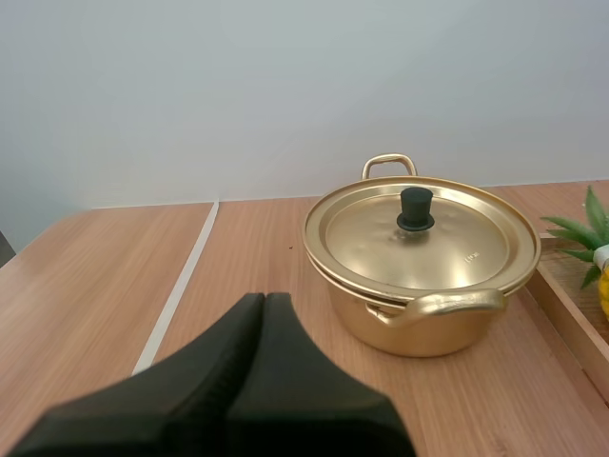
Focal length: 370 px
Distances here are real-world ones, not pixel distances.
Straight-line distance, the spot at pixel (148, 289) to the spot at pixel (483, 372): 30 cm.
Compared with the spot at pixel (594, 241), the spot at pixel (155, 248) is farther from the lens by 13 cm.
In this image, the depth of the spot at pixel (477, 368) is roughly 26 cm.
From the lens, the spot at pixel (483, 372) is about 25 cm away.
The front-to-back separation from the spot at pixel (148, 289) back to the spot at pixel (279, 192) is 14 cm.
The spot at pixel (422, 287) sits 23 cm from the camera.
